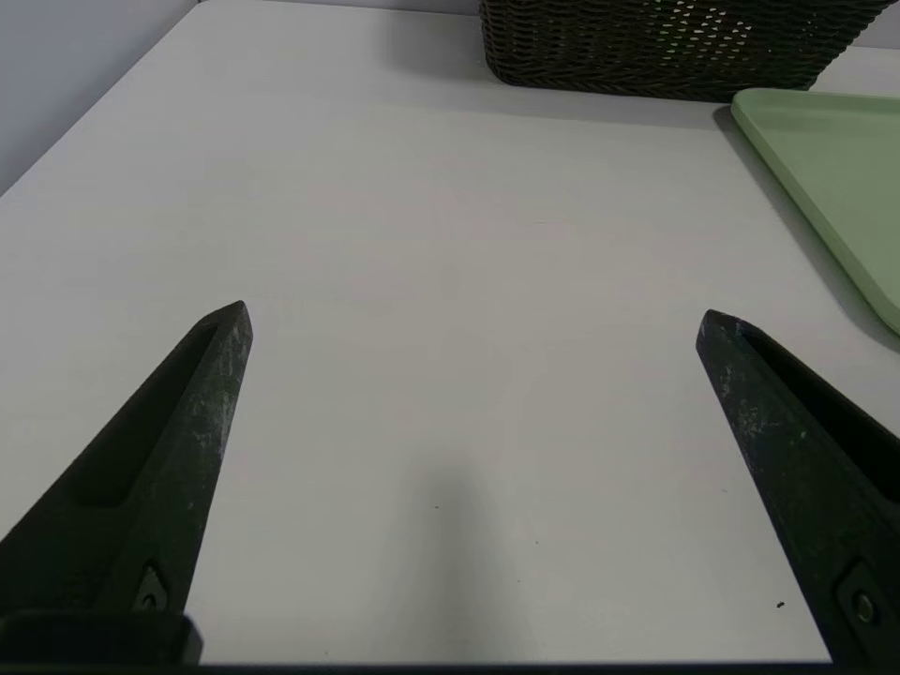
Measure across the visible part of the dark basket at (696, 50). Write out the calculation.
Real size ≈ 24.1 cm
Edges: (485, 50), (842, 50)
Size in the image = 842 - 485 = 357 px
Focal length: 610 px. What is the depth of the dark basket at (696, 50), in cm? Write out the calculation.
Depth = focal length · real size / size in the image = 610 · 24.1 / 357 = 41.2 cm
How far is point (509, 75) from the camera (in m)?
0.44
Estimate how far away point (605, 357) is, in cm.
24.7
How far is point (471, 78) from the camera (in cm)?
45.1
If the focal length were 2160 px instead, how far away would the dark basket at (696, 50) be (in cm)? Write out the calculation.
Depth = focal length · real size / size in the image = 2160 · 24.1 / 357 = 145.8 cm
